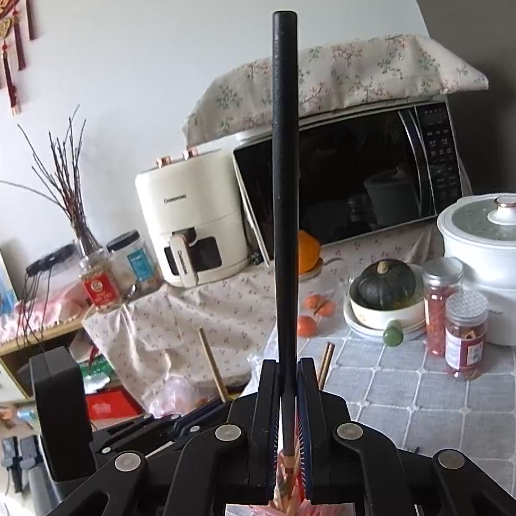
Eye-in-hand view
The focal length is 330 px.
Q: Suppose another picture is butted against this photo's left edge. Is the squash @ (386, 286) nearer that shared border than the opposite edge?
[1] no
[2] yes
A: [1]
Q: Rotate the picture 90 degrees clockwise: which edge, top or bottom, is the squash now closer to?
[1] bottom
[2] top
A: [1]
